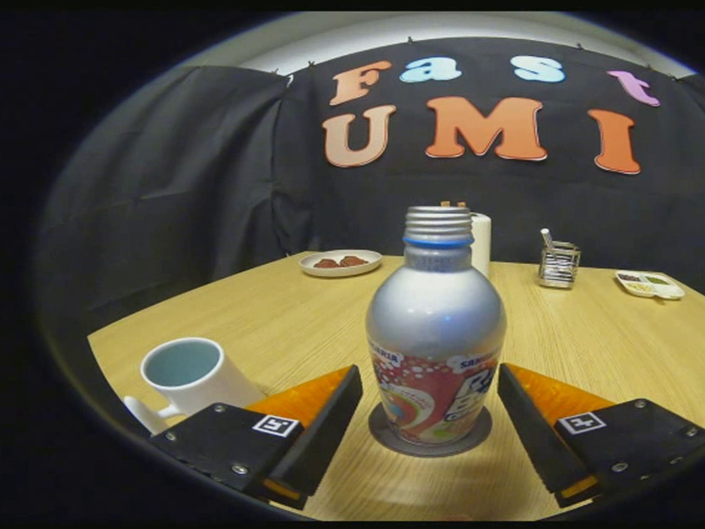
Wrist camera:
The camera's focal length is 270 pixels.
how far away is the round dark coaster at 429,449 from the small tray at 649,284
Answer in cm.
Looks like 58.8 cm.
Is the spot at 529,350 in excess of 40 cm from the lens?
No.
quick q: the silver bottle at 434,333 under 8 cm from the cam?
No.
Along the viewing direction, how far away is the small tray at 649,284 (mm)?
I'd estimate 288 mm.
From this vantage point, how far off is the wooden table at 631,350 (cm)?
Maybe 17.3 cm.
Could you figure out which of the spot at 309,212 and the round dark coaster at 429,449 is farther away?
The spot at 309,212 is the more distant one.
